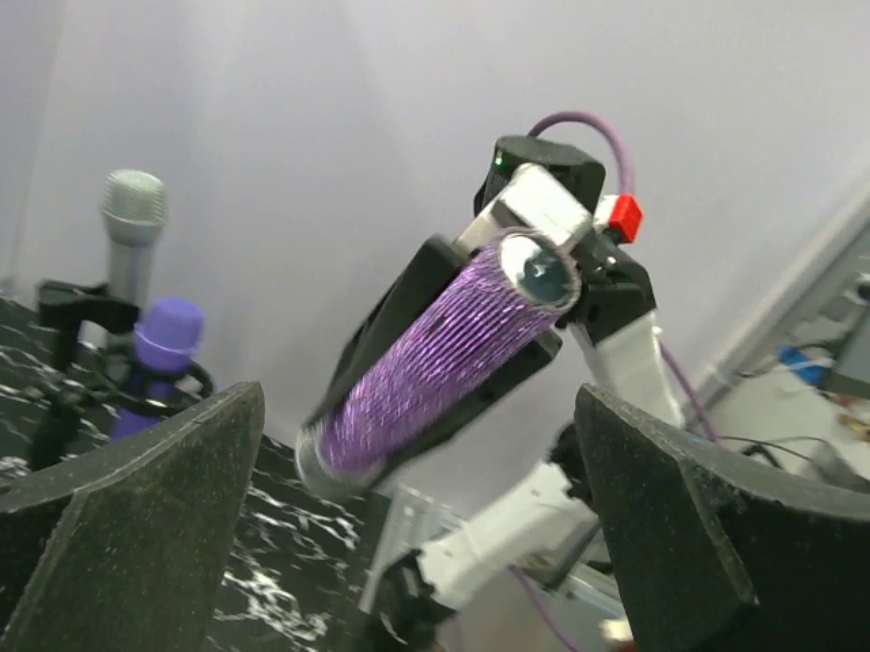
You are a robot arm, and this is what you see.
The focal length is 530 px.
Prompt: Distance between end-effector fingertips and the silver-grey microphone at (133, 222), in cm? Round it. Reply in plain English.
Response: The gap between the jaw tips and the silver-grey microphone at (133, 222) is about 38 cm.

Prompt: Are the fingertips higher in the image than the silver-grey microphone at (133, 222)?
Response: No.

